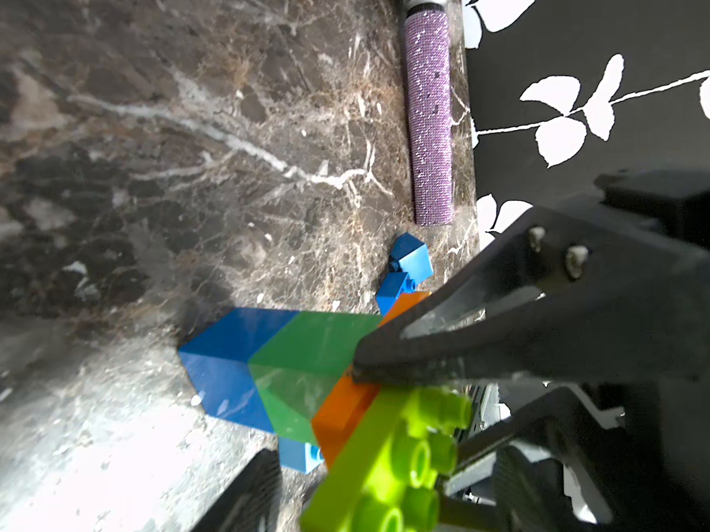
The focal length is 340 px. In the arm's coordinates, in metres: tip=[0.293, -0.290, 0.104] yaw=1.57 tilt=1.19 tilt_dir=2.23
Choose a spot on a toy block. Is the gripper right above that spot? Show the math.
Toy block: pixel (308, 350)
Going straight down, the gripper lands at: (382, 460)
Gap right in the image: about 0.005 m (as if seen from straight overhead; perspective puts the point's pixel left of the landing spot)
Gap up in the image: about 0.026 m
Image right, in the arm's axes = (cos(yaw), sin(yaw)) = (cos(1.57), sin(1.57)) = (0.001, 1.000)
Image up, in the arm's axes = (-sin(yaw), cos(yaw)) = (-1.000, 0.001)
Move = gap right * image right + gap up * image up = 0.005 * (0.001, 1.000) + 0.026 * (-1.000, 0.001) = (-0.026, 0.005) m
Goal = tip + move = (0.293, -0.290) + (-0.026, 0.005) = (0.267, -0.285) m
Distance to move = sqrt((-0.026)^2 + 0.005^2) = 0.026 m
Lined up (within 0.02 m)? 0.026 >= 0.02, so no
